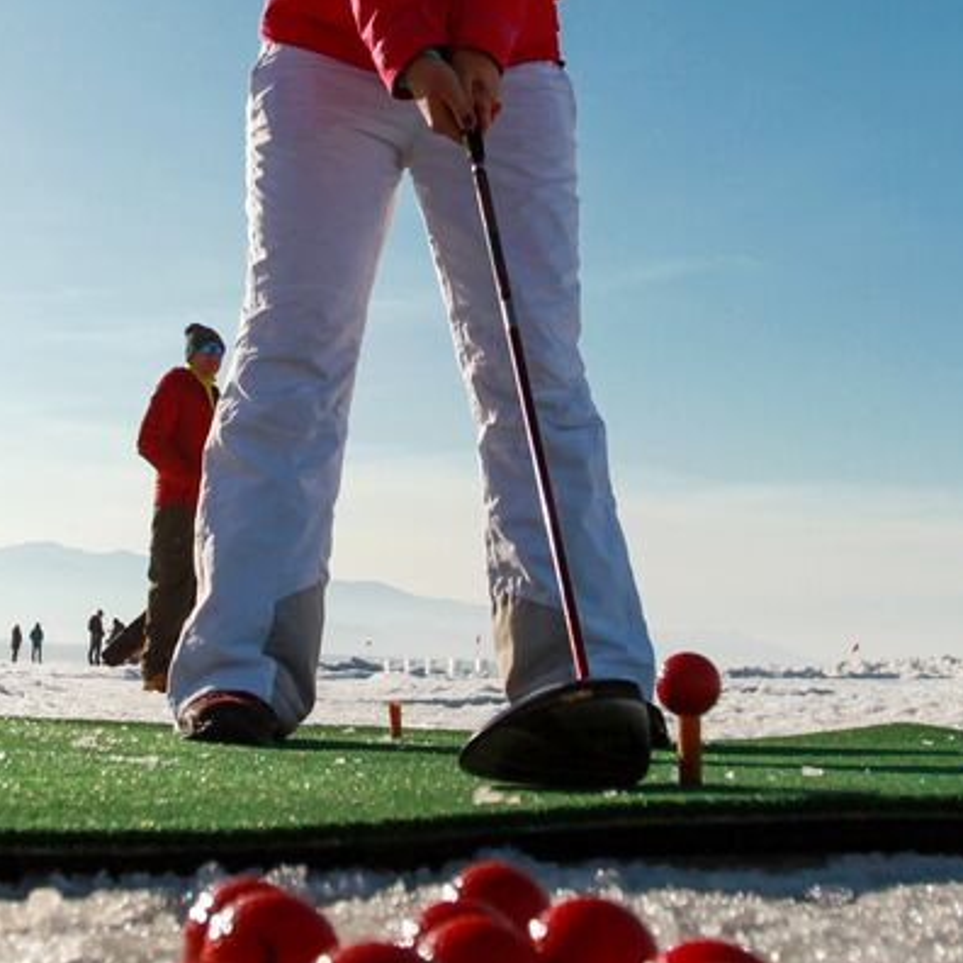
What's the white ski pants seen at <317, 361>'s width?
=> 0.49 m
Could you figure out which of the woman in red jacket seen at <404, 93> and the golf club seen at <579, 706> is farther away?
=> The woman in red jacket
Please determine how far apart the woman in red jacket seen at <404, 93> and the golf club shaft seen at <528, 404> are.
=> 0.44 m
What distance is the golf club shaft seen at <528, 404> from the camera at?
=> 2.38 m
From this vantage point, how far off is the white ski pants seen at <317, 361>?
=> 2.63 m
